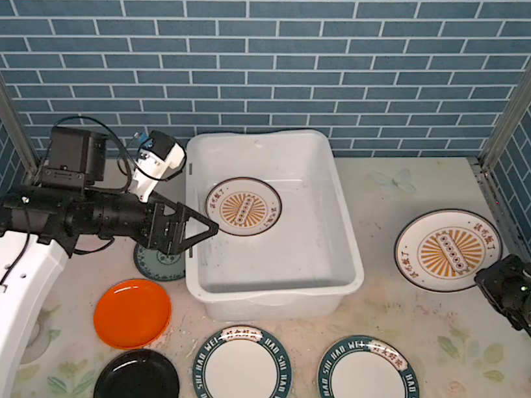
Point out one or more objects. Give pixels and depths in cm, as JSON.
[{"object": "white plastic bin", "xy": [283, 248], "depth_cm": 105.9}, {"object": "black plate", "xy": [136, 393], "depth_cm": 84.8}, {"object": "orange plastic plate", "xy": [129, 313], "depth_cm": 95.5}]
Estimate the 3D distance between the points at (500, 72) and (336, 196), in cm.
48.8
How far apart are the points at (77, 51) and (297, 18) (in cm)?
47.4
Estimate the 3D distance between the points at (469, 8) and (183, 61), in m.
0.599
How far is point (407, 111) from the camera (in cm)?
116.0
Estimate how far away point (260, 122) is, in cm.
118.3
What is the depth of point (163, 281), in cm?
100.2
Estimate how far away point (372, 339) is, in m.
0.915
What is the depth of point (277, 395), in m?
0.847
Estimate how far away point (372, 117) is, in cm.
117.4
